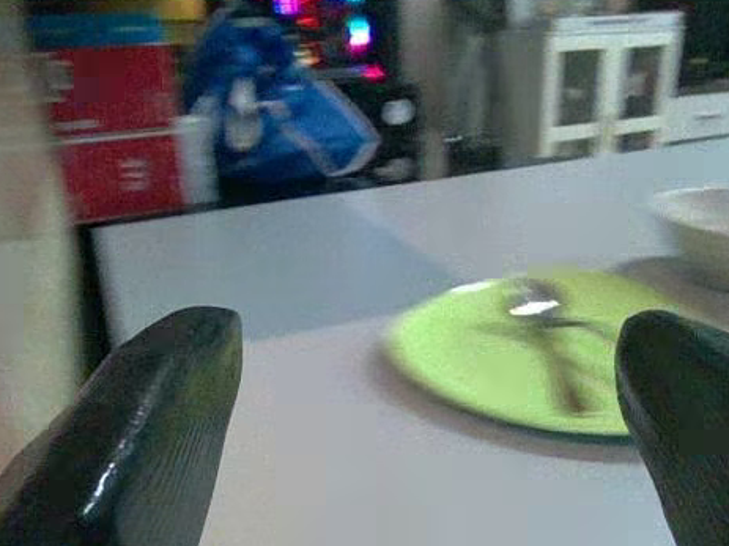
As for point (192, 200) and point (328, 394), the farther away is point (192, 200).
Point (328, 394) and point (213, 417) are 306 mm apart.
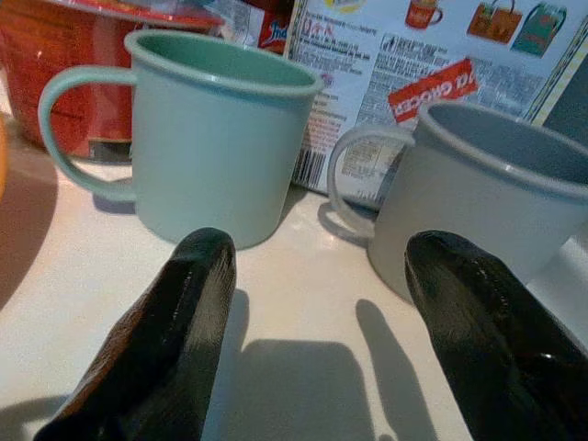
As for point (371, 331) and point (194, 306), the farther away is point (371, 331).
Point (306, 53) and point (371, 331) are 146 mm apart.
